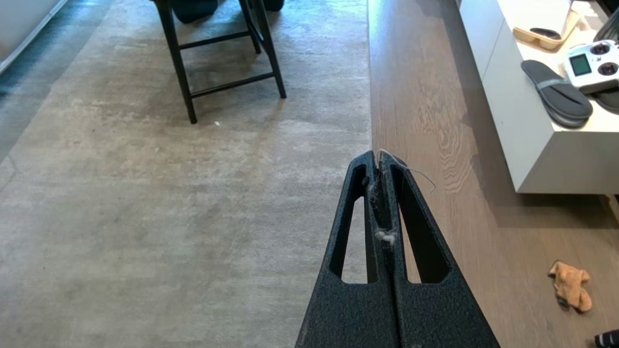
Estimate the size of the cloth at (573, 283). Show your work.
Physical size ≈ 12.0 cm
Opposite edges: (563, 304), (581, 269)
Size in the image = √((581 - 563)² + (304 - 269)²) = 39 px
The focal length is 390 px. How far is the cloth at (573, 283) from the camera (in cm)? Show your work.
Depth = focal length · physical size / size in the image = 390 · 12.0 / 39 = 120.0 cm
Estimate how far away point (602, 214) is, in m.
1.361
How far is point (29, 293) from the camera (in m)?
1.184
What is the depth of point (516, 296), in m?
1.180
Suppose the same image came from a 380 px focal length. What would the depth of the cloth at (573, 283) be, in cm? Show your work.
Depth = focal length · physical size / size in the image = 380 · 12.0 / 39 = 116.9 cm
